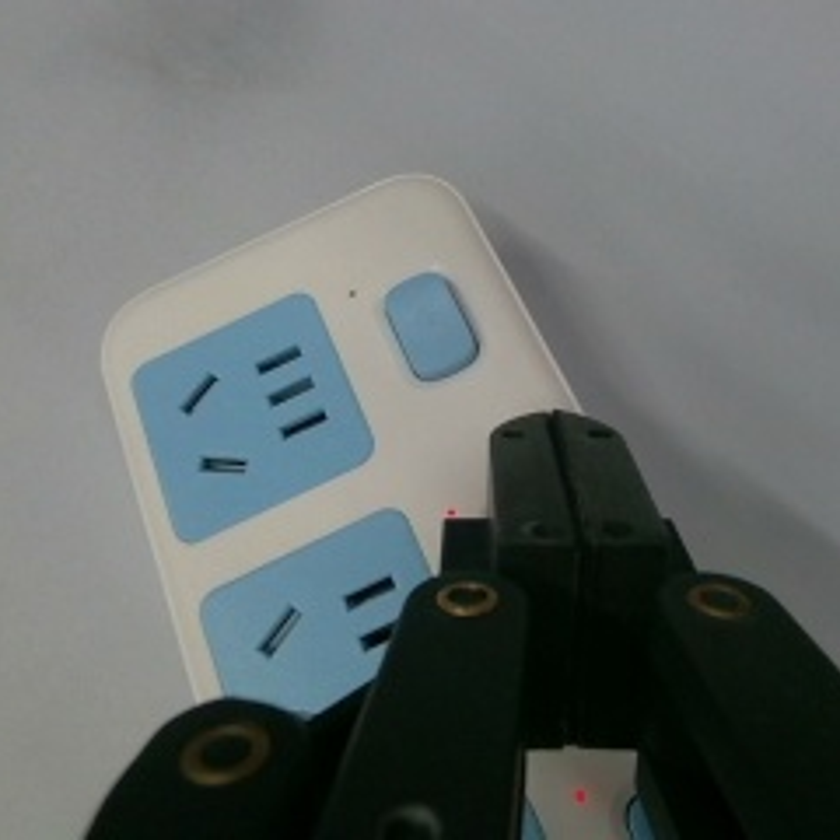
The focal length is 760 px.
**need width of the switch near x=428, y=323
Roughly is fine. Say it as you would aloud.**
One centimetre

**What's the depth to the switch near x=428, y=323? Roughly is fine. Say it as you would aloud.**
Twelve centimetres

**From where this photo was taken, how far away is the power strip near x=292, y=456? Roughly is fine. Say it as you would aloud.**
Twelve centimetres

